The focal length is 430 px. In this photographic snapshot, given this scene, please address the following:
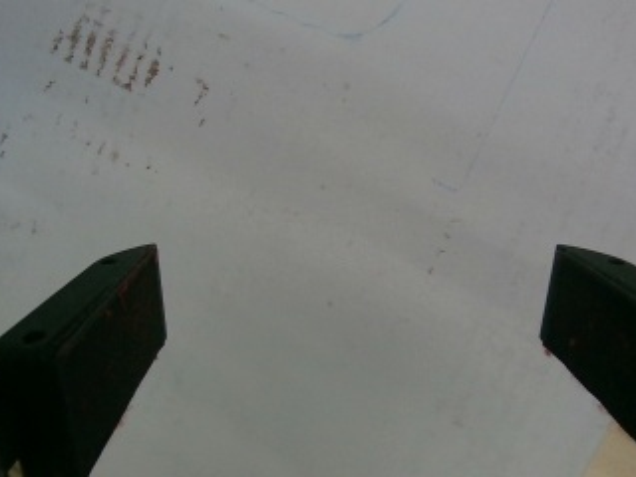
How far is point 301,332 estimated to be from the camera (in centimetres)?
25.2

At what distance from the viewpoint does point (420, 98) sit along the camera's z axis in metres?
0.243

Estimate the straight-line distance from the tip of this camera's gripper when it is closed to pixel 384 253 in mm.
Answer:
137

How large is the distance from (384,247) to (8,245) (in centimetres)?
23.9

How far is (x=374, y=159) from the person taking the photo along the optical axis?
246 mm

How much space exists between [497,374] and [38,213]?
11.57 inches

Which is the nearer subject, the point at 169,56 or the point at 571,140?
the point at 571,140

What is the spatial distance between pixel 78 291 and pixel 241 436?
21.3cm

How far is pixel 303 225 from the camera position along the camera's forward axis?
0.824 feet

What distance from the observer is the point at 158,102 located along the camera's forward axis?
261mm

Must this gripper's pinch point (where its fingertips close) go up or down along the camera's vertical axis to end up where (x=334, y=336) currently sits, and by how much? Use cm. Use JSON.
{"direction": "down", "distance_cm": 5.0}

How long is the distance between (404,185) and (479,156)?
44mm

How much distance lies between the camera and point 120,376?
0.246 ft

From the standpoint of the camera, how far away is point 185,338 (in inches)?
10.27

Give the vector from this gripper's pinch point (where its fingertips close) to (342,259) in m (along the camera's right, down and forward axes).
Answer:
(0.007, 0.005, 0.136)

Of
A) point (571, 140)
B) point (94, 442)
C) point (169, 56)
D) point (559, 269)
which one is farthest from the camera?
point (169, 56)

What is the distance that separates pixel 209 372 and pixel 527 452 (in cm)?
18.5

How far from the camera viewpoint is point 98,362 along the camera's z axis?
0.068m

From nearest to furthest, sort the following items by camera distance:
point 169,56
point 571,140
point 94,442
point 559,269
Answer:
1. point 94,442
2. point 559,269
3. point 571,140
4. point 169,56

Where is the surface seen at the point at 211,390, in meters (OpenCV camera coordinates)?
(-0.064, 0.092, 0.259)

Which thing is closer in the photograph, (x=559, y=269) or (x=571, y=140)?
(x=559, y=269)

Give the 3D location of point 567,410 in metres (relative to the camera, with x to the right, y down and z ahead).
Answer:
(0.135, 0.093, 0.235)

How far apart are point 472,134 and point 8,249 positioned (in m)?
0.294

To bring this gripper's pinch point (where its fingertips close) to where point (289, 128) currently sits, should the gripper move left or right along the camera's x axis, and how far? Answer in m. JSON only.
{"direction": "left", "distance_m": 0.024}

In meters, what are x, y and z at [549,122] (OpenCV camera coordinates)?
(0.125, -0.063, 0.235)

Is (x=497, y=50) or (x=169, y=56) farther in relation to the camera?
(x=169, y=56)

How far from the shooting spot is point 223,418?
25.9 cm
